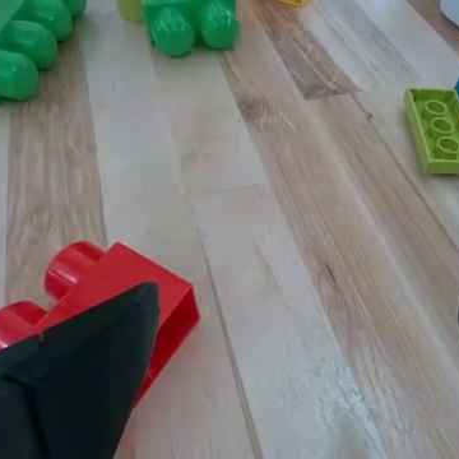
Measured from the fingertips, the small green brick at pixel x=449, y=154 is 16.3 cm away.
